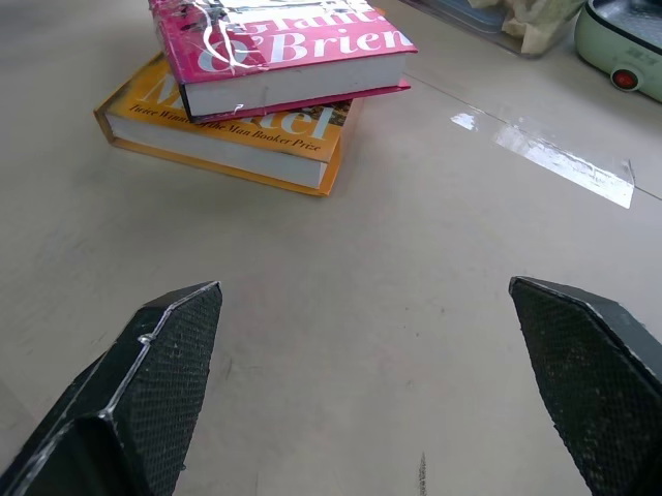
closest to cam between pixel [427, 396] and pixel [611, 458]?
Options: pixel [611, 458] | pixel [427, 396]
pixel [611, 458]
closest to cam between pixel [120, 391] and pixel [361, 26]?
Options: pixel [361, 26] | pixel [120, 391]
pixel [120, 391]
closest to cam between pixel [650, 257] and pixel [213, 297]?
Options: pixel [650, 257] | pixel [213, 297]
pixel [213, 297]
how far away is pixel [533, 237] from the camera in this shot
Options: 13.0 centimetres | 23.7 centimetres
23.7 centimetres
